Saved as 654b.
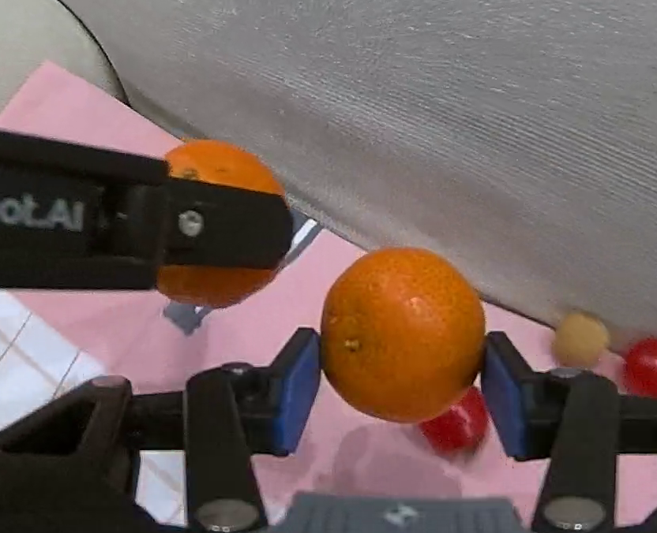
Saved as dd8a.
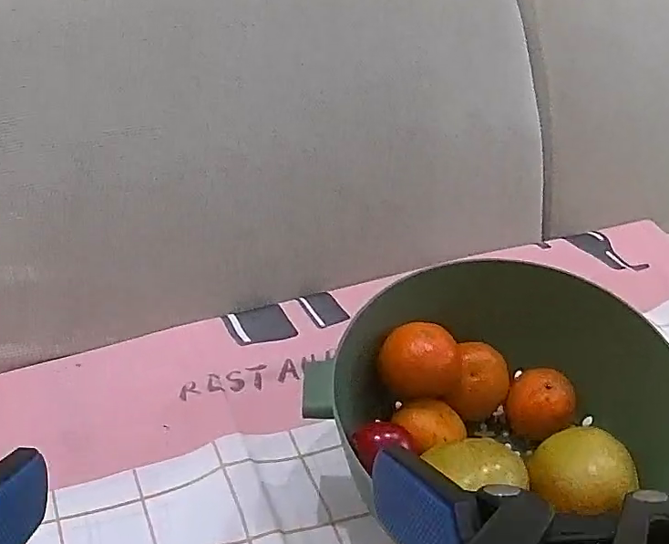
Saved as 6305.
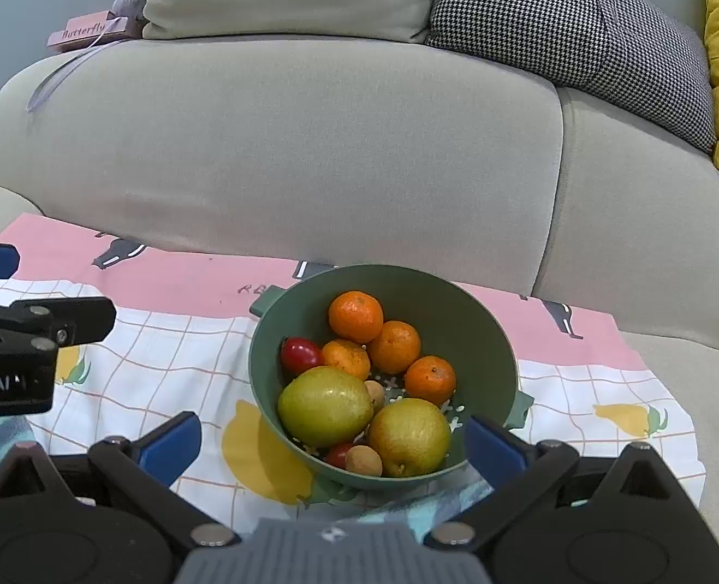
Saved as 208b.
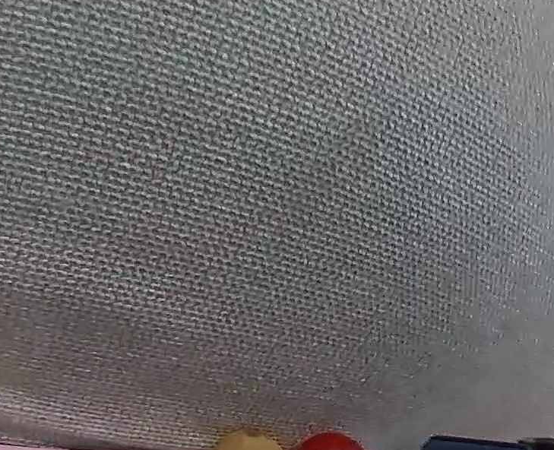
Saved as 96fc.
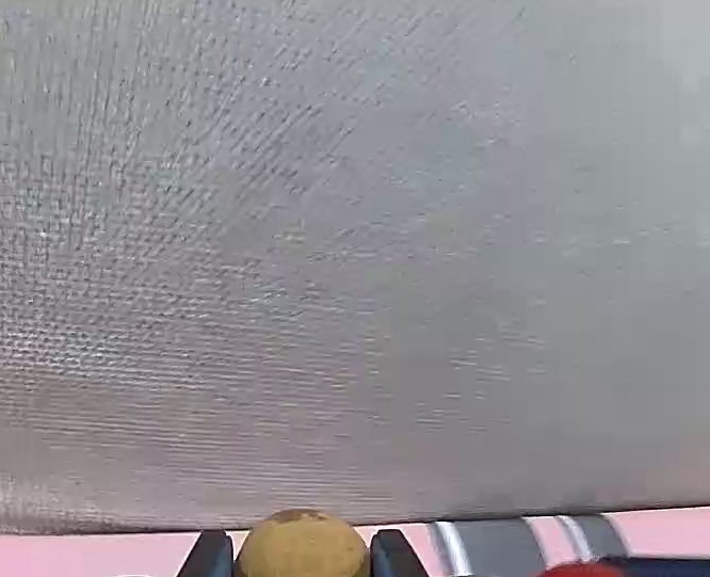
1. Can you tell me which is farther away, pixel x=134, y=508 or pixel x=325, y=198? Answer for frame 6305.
pixel x=325, y=198
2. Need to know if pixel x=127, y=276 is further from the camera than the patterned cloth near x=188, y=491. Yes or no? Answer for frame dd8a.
Yes
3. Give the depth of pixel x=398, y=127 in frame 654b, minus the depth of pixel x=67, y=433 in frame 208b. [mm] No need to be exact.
92
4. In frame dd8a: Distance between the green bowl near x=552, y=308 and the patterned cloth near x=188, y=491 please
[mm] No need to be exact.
237
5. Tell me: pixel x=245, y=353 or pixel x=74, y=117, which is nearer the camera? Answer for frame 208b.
pixel x=74, y=117
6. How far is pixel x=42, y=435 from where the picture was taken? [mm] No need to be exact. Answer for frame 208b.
183
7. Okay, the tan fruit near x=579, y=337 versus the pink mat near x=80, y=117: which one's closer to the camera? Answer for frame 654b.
tan fruit
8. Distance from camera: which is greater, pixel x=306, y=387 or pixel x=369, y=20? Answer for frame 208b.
pixel x=306, y=387
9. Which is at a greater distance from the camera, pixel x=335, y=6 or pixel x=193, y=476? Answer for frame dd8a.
pixel x=335, y=6
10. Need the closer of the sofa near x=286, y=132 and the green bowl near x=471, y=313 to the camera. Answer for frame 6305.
green bowl
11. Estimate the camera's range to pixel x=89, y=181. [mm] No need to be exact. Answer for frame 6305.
485
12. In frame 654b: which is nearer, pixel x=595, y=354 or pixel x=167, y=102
pixel x=595, y=354
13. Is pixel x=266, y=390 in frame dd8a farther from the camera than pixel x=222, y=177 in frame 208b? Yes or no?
Yes
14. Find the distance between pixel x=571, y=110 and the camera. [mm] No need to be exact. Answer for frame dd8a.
587
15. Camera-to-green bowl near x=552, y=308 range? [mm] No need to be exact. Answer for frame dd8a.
400
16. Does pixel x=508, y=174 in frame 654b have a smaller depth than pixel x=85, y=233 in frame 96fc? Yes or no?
No
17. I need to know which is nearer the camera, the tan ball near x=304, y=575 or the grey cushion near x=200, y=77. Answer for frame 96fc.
tan ball
